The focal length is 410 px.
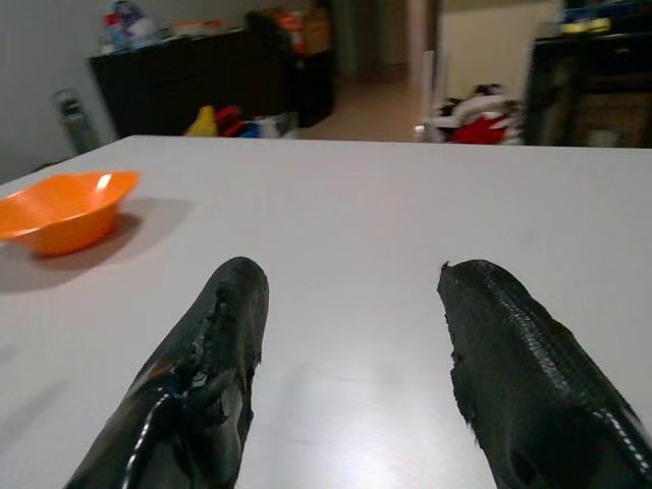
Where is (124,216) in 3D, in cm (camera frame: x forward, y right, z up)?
(53.0, -25.6, 3.1)

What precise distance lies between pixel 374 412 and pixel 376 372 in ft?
0.094

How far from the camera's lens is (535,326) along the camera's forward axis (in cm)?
6.7

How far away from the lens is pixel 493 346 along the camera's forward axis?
7.3 centimetres

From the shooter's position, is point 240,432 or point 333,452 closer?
point 240,432

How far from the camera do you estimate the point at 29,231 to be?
0.403 metres

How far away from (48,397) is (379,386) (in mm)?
220

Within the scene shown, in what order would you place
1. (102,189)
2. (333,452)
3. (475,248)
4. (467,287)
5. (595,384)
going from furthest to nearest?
(102,189) → (475,248) → (333,452) → (467,287) → (595,384)

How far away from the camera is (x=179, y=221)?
49.5 centimetres

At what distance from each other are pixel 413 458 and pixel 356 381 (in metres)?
0.057

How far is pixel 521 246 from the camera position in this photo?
1.177 feet

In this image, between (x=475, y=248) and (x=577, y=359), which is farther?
(x=475, y=248)

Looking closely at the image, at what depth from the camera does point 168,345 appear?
0.215 feet

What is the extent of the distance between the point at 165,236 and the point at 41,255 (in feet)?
0.462

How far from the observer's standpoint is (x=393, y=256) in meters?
0.372

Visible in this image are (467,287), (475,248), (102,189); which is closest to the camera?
(467,287)

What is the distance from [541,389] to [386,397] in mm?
191

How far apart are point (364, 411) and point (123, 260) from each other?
0.314 metres

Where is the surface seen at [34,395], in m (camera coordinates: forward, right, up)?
(0.281, -0.196, -0.104)

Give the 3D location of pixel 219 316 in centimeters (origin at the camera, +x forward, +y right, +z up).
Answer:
(7.2, -1.8, -1.3)

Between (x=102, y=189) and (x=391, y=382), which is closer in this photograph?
(x=391, y=382)

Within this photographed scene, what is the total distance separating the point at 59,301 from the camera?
38.2cm

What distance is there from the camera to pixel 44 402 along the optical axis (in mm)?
274
